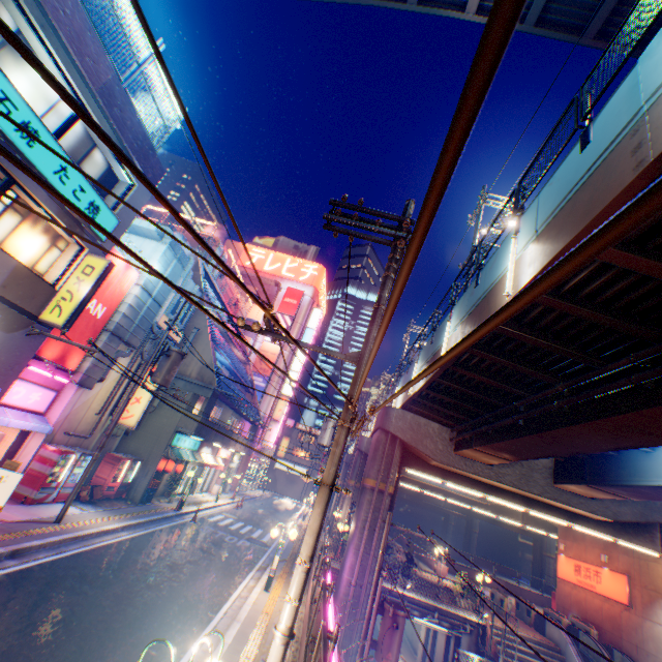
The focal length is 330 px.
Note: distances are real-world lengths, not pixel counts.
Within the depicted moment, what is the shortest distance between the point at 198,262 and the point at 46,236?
50.8 feet

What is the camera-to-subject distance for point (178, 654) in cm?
748

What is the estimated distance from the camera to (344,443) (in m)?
5.09

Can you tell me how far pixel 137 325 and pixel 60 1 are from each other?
11476mm

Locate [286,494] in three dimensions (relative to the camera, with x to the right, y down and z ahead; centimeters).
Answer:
(-803, 2925, 5906)

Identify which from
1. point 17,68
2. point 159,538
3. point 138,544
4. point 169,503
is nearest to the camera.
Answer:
point 17,68

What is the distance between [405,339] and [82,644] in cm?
2788

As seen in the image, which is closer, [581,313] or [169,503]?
[581,313]

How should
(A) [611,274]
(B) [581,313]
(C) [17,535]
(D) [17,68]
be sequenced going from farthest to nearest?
(C) [17,535] > (D) [17,68] > (B) [581,313] > (A) [611,274]

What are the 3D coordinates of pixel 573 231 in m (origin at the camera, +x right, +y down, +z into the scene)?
(4.40, -1.81, 6.00)

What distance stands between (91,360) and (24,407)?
2.66 m

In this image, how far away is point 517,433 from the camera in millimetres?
12500

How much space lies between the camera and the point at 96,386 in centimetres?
1529

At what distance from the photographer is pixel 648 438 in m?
8.91

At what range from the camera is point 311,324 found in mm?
48781

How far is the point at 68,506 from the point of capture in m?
12.0

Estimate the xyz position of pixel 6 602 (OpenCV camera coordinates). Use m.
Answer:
(-7.05, 5.91, 7.20)

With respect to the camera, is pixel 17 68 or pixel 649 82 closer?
pixel 649 82

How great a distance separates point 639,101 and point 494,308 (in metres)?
4.72

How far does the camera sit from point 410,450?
19891 millimetres

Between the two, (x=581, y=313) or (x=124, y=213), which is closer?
(x=581, y=313)

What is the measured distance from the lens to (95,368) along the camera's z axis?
14.3 m

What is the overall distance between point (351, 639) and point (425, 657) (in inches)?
538
